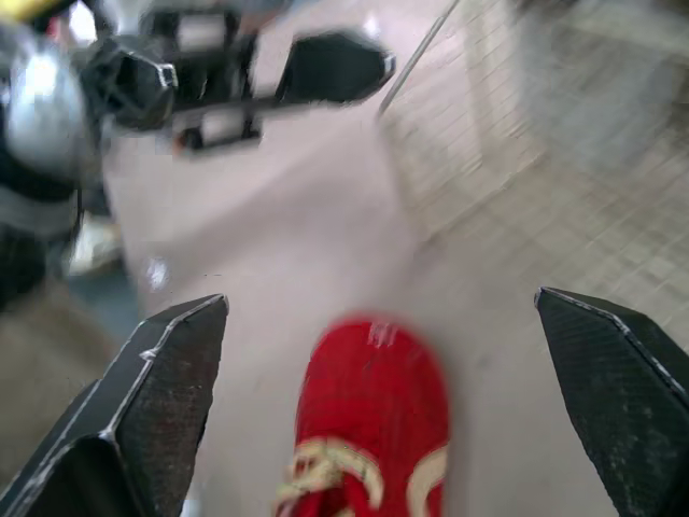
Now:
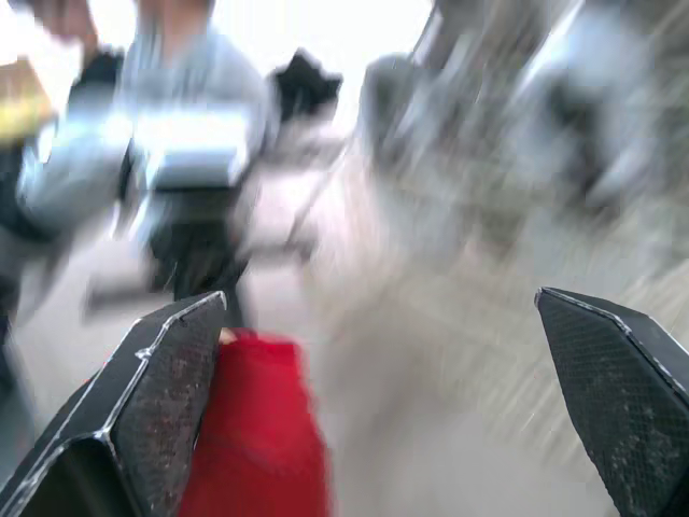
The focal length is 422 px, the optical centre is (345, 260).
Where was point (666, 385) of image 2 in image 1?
on the gripper
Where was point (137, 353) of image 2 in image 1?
on the gripper
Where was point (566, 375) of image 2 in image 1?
on the gripper
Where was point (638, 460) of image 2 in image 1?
on the gripper
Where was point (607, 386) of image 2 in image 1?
on the gripper
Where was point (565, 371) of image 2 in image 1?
on the gripper
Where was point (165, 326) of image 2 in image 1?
on the gripper
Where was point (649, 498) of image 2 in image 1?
on the gripper
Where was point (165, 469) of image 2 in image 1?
on the gripper
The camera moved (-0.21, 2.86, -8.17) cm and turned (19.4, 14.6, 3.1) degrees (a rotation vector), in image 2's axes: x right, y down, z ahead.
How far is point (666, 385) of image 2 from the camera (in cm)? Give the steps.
In image 1: it moves with the camera, so can't triangulate
Depth by eye ~ 6.0 cm
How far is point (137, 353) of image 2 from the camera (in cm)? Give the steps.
In image 1: it moves with the camera, so can't triangulate
Depth by eye ~ 6.7 cm
